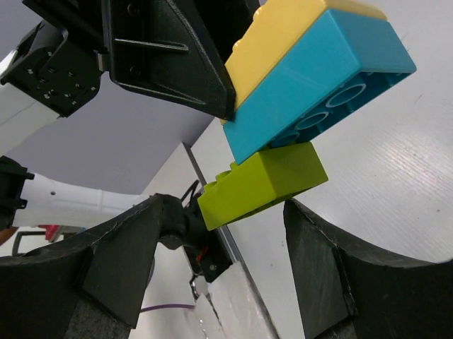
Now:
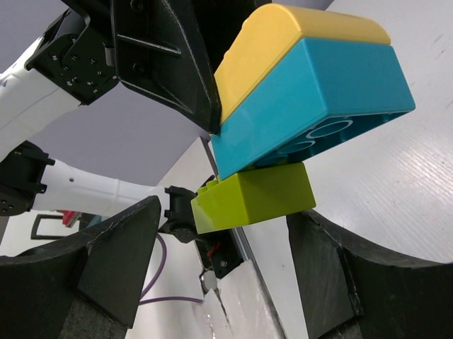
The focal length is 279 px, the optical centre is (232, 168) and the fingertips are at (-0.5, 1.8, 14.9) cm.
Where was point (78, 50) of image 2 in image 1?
[55, 63]
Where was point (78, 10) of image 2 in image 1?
[53, 23]
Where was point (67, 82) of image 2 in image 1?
[44, 95]
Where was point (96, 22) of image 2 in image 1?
[73, 36]
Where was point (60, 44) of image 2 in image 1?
[35, 57]
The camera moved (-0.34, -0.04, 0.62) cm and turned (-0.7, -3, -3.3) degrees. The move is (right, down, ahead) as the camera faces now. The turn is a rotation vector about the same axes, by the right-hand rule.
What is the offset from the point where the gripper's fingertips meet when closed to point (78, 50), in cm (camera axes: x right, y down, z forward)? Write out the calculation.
Same point in image 1: (55, 63)
Lens distortion: small
Without the rotation = (55, 63) rotated by (0.7, 3, 3.3) degrees = (80, 53)
Shift in y = 53 - 50 = 3 px, too small to triangulate
Depth: about 21.9 cm
Right of the camera: about -12.3 cm
Down from the camera: about -9.4 cm
From the fingertips = (right, down, depth) - fingertips = (-12.3, -9.4, 21.9) - (-0.5, 1.8, 14.9) = (-11.8, -11.2, 7.0) cm
Between the fingers? no
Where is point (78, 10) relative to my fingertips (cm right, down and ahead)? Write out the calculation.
Same point in image 1: (53, 23)
Lens distortion: small
Without the rotation = (53, 23) rotated by (0.7, 3, 3.3) degrees = (80, 14)
Shift in y = 14 - 10 = 4 px, too small to triangulate
Depth: about 20.8 cm
Right of the camera: about -11.7 cm
Down from the camera: about -11.9 cm
From the fingertips = (right, down, depth) - fingertips = (-11.7, -11.9, 20.8) - (-0.5, 1.8, 14.9) = (-11.2, -13.7, 5.9) cm
Between the fingers? no
